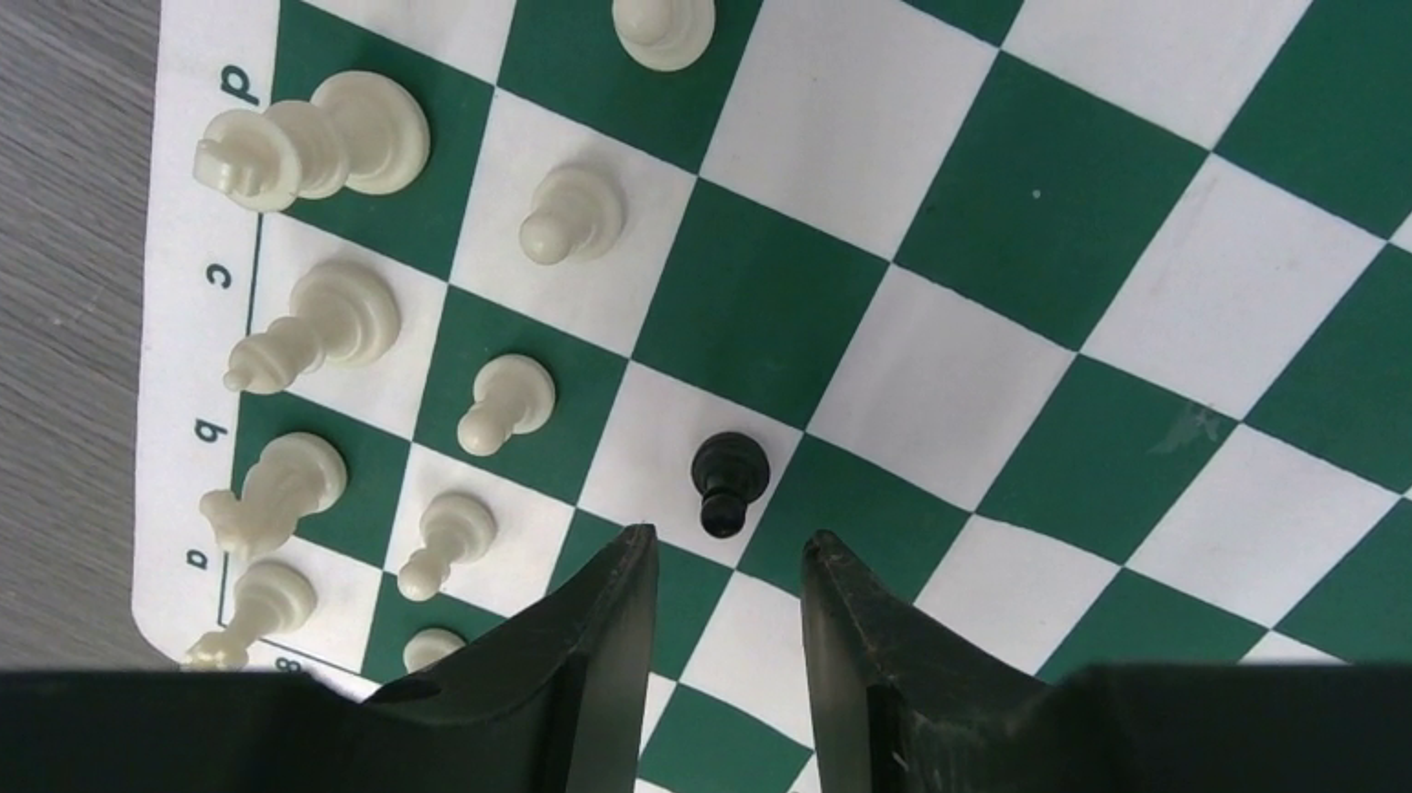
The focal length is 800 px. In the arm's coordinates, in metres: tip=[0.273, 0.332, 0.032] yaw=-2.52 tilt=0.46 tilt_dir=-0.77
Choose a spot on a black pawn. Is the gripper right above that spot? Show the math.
Black pawn: pixel (729, 467)
Spot straight below the gripper: (723, 545)
Error right in the image ~ 0.000 m
Error up in the image ~ 0.011 m
Image right, in the arm's axes = (cos(yaw), sin(yaw)) = (cos(-2.52), sin(-2.52)) = (-0.813, -0.582)
Image up, in the arm's axes = (-sin(yaw), cos(yaw)) = (0.582, -0.813)
Move = error right * image right + error up * image up = 0.000 * (-0.813, -0.582) + 0.011 * (0.582, -0.813) = (0.006, -0.009) m
Target = tip + move = (0.273, 0.332) + (0.006, -0.009) = (0.279, 0.323) m
Length of the move = sqrt(0.006**2 + (-0.009)**2) = 0.011 m
Lined up (within 0.02 m)? 0.011 < 0.02, so yes
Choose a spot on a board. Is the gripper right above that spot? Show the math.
Board: pixel (1064, 257)
Spot straight below the gripper: (723, 545)
Error right in the image ~ 0.059 m
Error up in the image ~ 0.051 m
Image right, in the arm's axes = (cos(yaw), sin(yaw)) = (cos(-2.52), sin(-2.52)) = (-0.813, -0.582)
Image up, in the arm's axes = (-sin(yaw), cos(yaw)) = (0.582, -0.813)
Move = error right * image right + error up * image up = 0.059 * (-0.813, -0.582) + 0.051 * (0.582, -0.813) = (-0.018, -0.076) m
Target = tip + move = (0.273, 0.332) + (-0.018, -0.076) = (0.255, 0.256) m
Length of the move = sqrt((-0.018)**2 + (-0.076)**2) = 0.078 m
Lined up (within 0.02 m)? 0.078 >= 0.02, so no
